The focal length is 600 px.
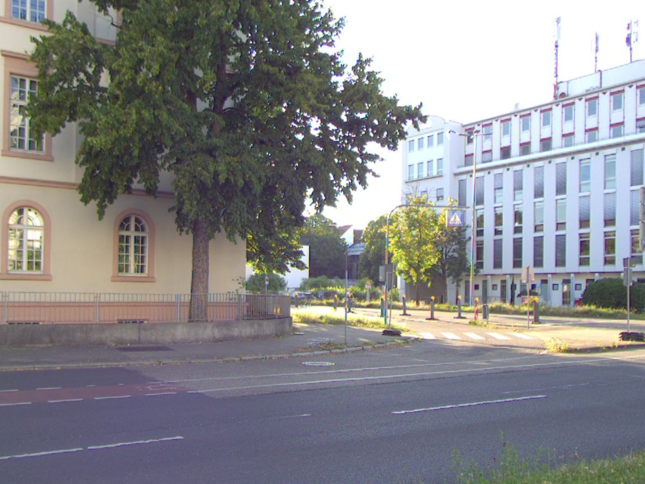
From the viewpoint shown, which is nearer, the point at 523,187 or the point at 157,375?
the point at 157,375

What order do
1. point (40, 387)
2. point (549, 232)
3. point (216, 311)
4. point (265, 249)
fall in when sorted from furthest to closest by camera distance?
point (549, 232) > point (265, 249) > point (216, 311) > point (40, 387)

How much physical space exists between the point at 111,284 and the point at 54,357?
7522 mm

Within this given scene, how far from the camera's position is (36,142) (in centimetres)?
1709

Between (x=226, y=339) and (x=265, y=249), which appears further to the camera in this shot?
(x=265, y=249)

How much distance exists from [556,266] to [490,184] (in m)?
12.1

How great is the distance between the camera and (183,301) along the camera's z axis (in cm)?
2135

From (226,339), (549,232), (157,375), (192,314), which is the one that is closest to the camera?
(157,375)

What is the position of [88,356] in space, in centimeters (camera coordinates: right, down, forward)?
(-523, 245, 1274)

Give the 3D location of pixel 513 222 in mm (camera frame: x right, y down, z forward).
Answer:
(21565, -1999, 70526)

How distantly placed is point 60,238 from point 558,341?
16.0 m

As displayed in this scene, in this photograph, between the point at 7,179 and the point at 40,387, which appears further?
the point at 7,179

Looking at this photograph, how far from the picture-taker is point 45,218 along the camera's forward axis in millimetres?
18811

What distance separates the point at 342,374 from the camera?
36.0ft

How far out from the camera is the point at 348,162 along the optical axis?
18359 millimetres

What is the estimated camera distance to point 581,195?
2488 inches

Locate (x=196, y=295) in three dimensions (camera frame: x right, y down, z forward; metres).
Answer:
(-4.04, 1.66, 18.75)

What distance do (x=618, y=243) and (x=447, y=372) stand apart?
54.9 metres

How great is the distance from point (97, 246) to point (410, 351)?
10.9 meters

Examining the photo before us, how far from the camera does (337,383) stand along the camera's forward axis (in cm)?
1000

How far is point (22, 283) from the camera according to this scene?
60.0ft

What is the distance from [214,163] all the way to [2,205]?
7832 mm

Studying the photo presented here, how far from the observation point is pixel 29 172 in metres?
18.7
